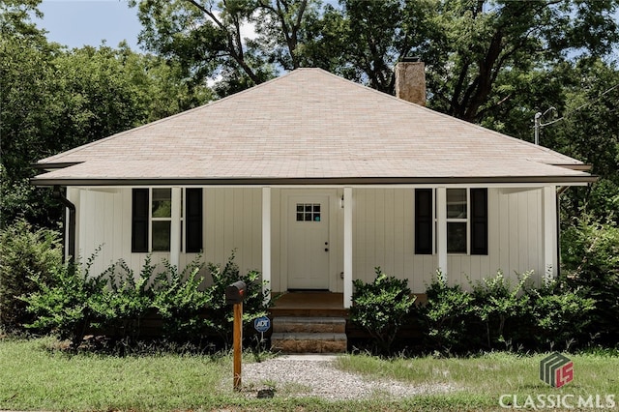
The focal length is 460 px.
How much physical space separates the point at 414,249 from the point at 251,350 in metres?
3.77

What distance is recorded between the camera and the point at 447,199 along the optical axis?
8.84 meters

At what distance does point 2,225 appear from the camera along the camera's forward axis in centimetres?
1379

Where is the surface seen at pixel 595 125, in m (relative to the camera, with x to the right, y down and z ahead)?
(13.85, -3.91, 22.17)

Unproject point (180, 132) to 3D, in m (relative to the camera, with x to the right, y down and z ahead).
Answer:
(-2.83, -1.62, 10.04)

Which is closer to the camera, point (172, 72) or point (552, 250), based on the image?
point (552, 250)

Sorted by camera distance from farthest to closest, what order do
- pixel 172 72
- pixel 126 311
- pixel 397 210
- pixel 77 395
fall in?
pixel 172 72
pixel 397 210
pixel 126 311
pixel 77 395

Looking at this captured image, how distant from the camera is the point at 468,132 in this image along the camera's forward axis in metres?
9.86

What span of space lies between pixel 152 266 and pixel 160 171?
1.69 metres

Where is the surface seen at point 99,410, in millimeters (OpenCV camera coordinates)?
(-2210, 2149, 4805)

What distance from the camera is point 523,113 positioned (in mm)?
21750

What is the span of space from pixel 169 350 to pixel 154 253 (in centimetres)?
238

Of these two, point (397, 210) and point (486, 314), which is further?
point (397, 210)

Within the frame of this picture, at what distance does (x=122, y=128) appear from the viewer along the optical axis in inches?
714

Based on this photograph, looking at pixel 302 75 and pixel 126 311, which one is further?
pixel 302 75

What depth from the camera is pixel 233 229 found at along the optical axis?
912cm

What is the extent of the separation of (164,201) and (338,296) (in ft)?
12.7

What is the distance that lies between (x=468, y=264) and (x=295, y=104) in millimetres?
5431

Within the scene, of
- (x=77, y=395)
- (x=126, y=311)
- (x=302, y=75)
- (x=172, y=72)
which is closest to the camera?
(x=77, y=395)

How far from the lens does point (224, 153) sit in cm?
914

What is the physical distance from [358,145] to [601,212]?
19.0 feet

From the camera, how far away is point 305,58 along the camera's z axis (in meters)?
21.4

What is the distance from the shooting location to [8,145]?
15703mm
